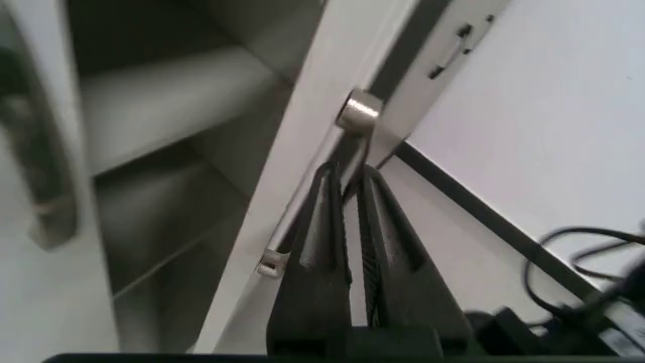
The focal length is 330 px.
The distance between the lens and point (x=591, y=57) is ninety-four centimetres.
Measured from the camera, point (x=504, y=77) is one hundred six centimetres away.
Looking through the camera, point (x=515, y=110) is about one hundred ten centimetres away.
